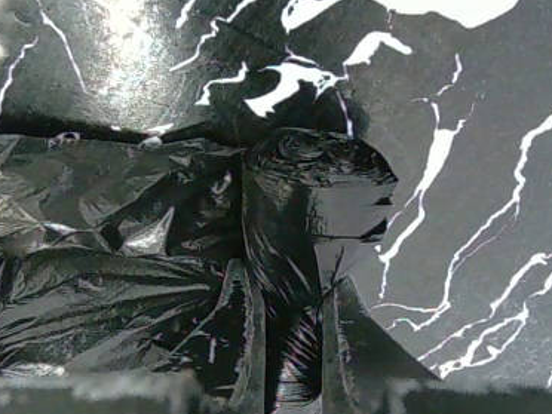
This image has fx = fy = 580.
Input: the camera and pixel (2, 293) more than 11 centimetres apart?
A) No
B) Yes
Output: B
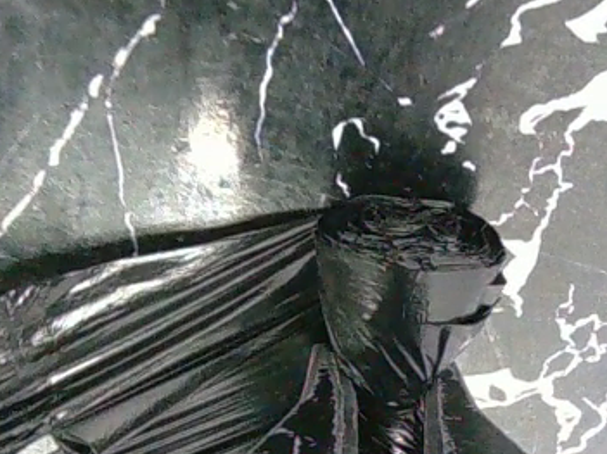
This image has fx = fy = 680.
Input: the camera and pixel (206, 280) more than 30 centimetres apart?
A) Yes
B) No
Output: B
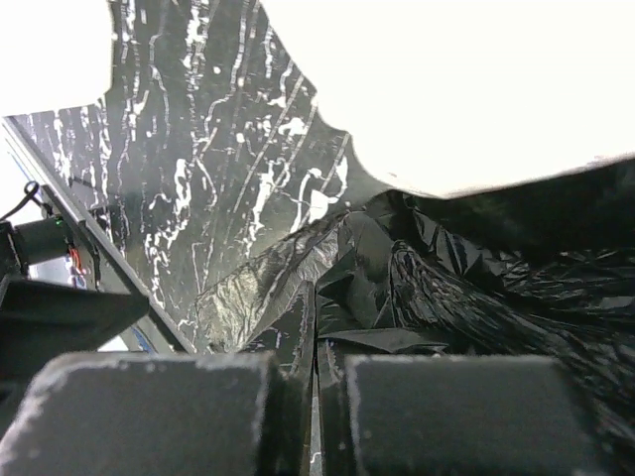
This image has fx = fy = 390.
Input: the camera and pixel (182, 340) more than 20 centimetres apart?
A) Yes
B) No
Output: A
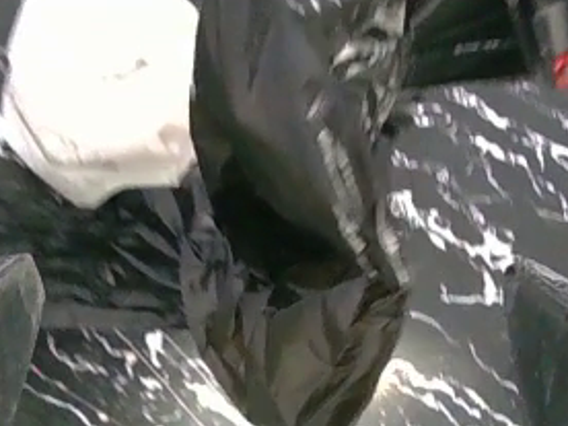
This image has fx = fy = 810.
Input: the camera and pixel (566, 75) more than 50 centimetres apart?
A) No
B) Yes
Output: A
